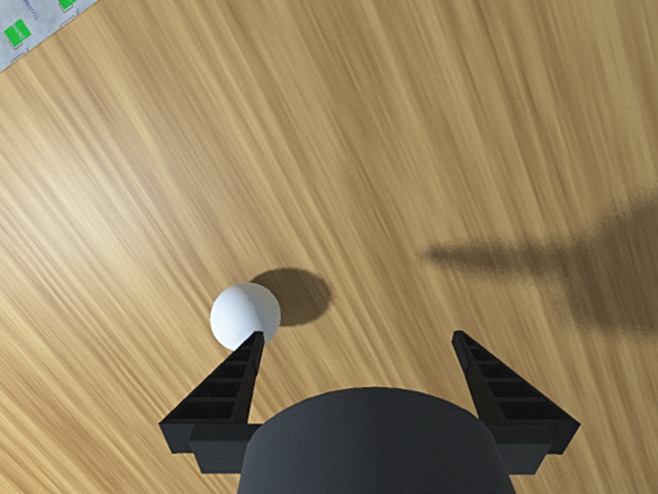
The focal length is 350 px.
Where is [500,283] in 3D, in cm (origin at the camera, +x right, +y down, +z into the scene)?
(10.3, 2.2, 20.9)

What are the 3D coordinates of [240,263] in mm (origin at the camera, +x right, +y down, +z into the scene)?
(-55, 10, 215)

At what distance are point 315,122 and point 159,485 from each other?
11.97 inches

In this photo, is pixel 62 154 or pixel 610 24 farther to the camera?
pixel 62 154

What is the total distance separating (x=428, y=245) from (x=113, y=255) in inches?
7.65

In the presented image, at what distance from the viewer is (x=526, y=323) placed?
0.216 metres

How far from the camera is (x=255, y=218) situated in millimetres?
205

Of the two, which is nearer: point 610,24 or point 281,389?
point 610,24

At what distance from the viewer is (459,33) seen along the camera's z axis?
169mm

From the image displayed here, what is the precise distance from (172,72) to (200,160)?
46 mm

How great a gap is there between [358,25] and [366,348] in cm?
18.5

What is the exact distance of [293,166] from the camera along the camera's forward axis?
194 mm

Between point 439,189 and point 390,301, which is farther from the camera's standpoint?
point 390,301

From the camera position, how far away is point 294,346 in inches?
9.10

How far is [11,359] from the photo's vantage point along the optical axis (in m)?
0.249

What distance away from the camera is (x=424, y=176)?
0.191m

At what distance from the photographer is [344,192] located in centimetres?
19.7
